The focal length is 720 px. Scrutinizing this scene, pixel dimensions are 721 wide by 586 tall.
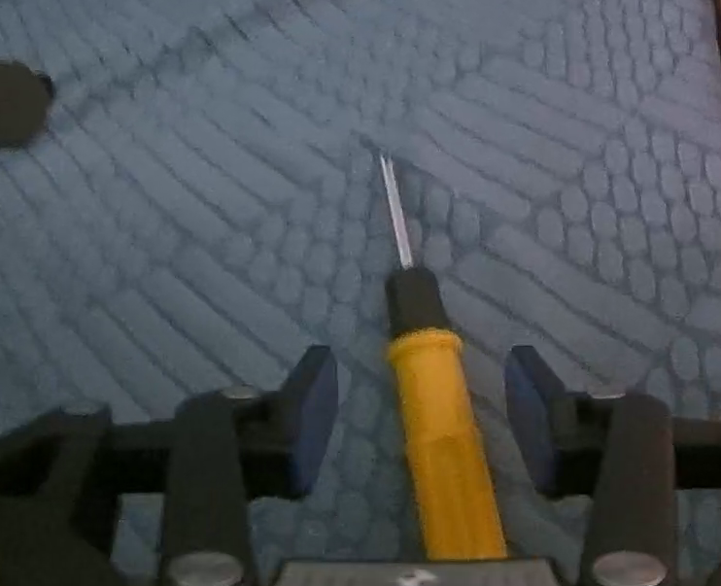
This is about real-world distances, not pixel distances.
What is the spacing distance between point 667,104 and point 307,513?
0.183 metres

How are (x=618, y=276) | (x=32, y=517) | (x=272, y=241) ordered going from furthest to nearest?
(x=272, y=241), (x=618, y=276), (x=32, y=517)

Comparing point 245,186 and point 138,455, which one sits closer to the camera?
point 138,455

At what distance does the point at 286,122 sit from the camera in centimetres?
25.6

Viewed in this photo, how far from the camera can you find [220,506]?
7.1 centimetres

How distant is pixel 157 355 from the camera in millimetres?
214

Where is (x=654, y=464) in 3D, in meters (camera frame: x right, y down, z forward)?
(0.033, 0.020, 0.075)

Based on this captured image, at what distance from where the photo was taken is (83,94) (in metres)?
0.282

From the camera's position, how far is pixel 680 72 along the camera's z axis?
0.242 metres

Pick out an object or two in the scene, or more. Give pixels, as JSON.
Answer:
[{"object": "yellow screwdriver", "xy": [443, 427]}]

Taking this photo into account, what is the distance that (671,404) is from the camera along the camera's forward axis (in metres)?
0.179

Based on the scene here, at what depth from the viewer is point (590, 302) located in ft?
0.657

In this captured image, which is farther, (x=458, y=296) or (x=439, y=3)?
(x=439, y=3)

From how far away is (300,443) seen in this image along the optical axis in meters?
0.093

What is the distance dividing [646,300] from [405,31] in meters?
0.147

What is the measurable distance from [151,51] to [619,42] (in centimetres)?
19.6

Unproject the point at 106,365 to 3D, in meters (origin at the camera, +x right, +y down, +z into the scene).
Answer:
(-0.079, 0.024, 0.215)

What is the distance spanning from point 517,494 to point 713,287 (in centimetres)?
8.6
